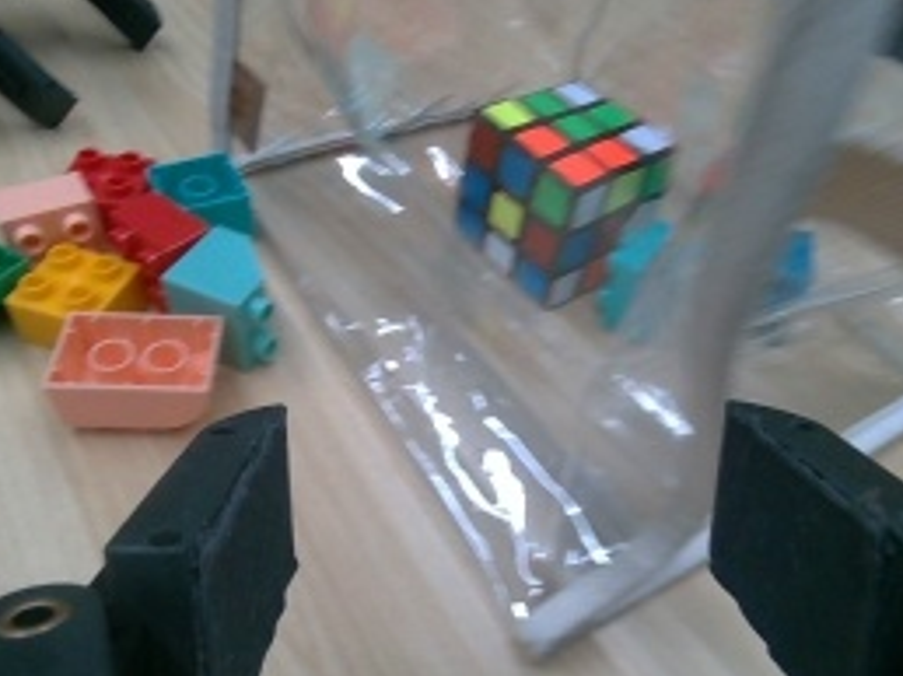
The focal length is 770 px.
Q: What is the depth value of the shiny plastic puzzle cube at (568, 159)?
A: About 10.2 inches.
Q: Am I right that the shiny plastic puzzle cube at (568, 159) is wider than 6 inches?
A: No
